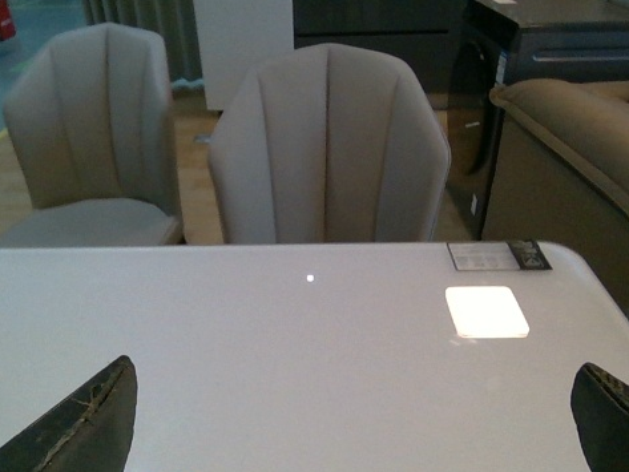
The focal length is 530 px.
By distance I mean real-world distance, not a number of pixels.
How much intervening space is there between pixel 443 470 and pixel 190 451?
0.778 ft

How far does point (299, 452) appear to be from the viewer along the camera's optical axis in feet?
1.62

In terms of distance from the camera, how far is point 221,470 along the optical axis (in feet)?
1.55

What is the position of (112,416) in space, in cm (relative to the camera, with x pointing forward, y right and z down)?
(8.6, -3.4, 3.0)

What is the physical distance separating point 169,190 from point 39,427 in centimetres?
147.5

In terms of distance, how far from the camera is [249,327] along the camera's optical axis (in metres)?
0.66

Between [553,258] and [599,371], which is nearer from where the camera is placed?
[599,371]

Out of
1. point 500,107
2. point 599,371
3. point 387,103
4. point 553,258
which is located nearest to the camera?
point 599,371

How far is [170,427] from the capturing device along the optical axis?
1.696 feet

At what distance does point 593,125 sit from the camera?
134.2 cm

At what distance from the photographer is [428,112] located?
1.05 meters

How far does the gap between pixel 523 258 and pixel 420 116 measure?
0.38 meters

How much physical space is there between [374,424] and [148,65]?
1.12m

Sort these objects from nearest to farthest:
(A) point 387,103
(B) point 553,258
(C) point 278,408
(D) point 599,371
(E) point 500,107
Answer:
1. (D) point 599,371
2. (C) point 278,408
3. (B) point 553,258
4. (A) point 387,103
5. (E) point 500,107

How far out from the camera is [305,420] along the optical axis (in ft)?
1.73

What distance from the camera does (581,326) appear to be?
2.177 ft

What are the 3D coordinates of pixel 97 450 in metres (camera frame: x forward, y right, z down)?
(0.082, -0.034, 0.034)

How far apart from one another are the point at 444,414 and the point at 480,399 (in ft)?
0.15

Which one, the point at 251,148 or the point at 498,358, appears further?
the point at 251,148

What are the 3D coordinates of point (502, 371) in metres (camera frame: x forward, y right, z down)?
(0.595, 0.213, 0.154)

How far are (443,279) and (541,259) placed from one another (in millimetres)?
162

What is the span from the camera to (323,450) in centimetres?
49.7
